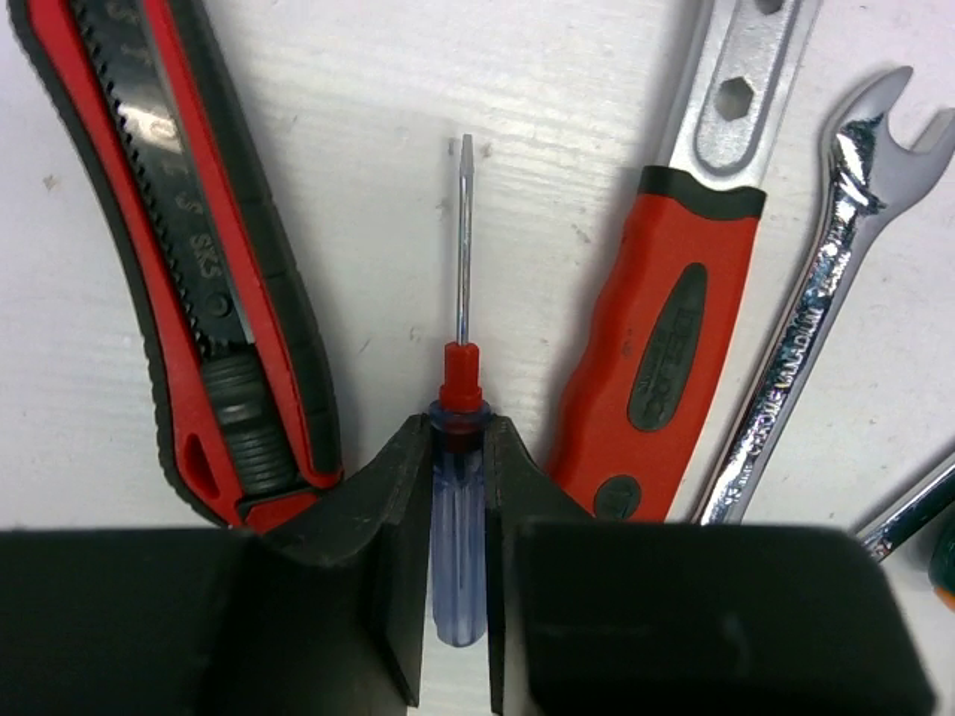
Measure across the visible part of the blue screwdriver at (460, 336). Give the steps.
Actual size ≈ 12.7 cm
Opposite edges: (460, 160), (460, 646)
Apparent size = 646 - 160 = 486 px
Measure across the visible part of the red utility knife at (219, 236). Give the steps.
Actual size ≈ 3.2 cm
Opposite edges: (124, 269), (279, 217)
Apparent size = √((279 - 124)² + (269 - 217)²) = 163 px
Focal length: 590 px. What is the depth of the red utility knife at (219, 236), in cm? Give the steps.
Depth = focal length · actual size / apparent size = 590 · 3.2 / 163 = 11.6 cm
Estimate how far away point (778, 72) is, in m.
0.124
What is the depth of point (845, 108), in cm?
13.5
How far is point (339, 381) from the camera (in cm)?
14.2
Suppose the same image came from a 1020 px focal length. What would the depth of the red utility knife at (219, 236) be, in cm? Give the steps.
Depth = focal length · actual size / apparent size = 1020 · 3.2 / 163 = 20.0 cm
